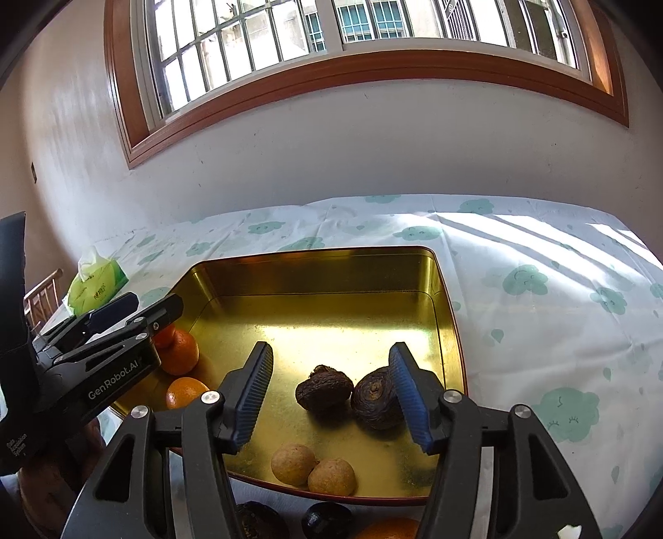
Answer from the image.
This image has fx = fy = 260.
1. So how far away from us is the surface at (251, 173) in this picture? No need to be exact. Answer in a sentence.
It's roughly 58 cm from the lens.
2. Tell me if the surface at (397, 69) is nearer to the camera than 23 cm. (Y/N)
N
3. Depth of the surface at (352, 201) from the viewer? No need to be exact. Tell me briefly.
Looks like 41 cm.
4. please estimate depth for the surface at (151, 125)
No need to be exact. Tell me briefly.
Estimated at 63 cm.
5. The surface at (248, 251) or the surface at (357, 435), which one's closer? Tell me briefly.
the surface at (357, 435)
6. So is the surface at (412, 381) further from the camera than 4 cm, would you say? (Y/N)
Y
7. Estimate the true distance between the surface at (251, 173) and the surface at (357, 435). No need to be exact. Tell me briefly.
Looks like 62 cm.
